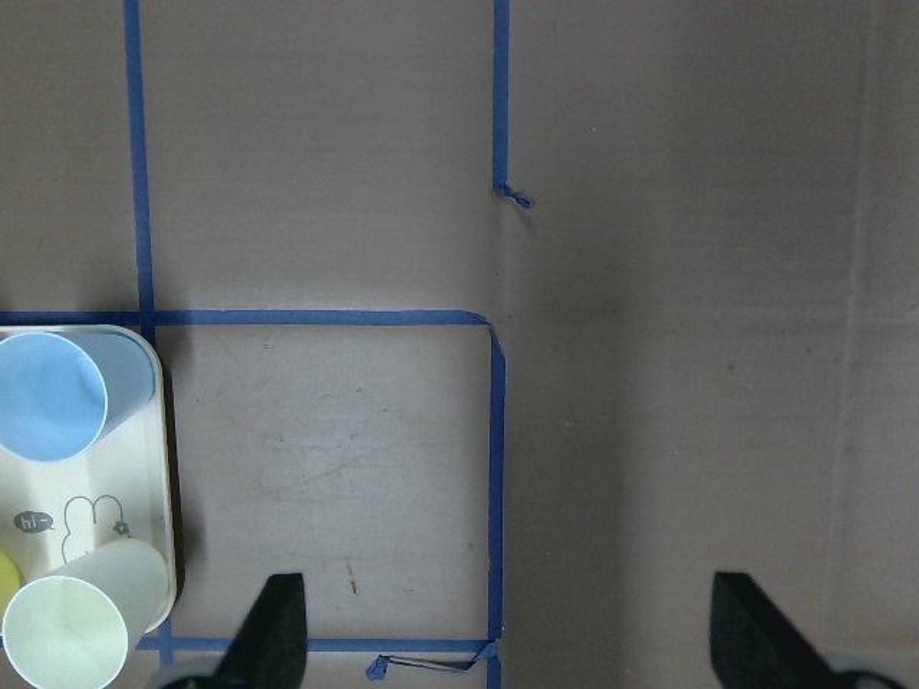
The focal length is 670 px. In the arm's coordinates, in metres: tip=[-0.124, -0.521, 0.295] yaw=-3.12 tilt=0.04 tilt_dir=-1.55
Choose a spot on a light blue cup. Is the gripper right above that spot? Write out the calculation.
Light blue cup: pixel (72, 386)
Spot straight below the gripper: (484, 397)
Error right in the image: about -0.280 m
Error up in the image: about 0.014 m
Image right, in the arm's axes = (cos(yaw), sin(yaw)) = (cos(-3.12), sin(-3.12)) = (-1.000, -0.022)
Image up, in the arm's axes = (-sin(yaw), cos(yaw)) = (0.022, -1.000)
Move = error right * image right + error up * image up = -0.280 * (-1.000, -0.022) + 0.014 * (0.022, -1.000) = (0.280, -0.008) m
Target = tip + move = (-0.124, -0.521) + (0.280, -0.008) = (0.156, -0.529) m
Distance to move = sqrt(0.280^2 + (-0.008)^2) = 0.280 m
Lined up (within 0.02 m)? 0.280 >= 0.02, so no
